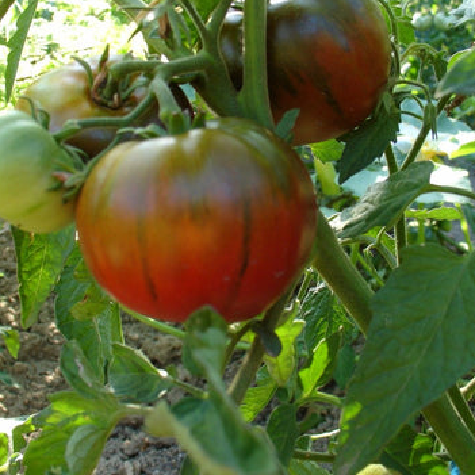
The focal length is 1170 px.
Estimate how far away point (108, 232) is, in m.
0.40
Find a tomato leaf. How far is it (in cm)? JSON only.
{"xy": [87, 313], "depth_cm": 53.3}
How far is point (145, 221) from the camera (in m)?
0.39
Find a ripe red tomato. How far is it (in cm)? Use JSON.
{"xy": [198, 221], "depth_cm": 38.9}
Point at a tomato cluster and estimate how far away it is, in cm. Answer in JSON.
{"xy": [190, 177], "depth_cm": 39.2}
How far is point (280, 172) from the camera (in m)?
0.41
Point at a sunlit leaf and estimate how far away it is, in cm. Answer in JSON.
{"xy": [39, 267], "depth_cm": 52.2}
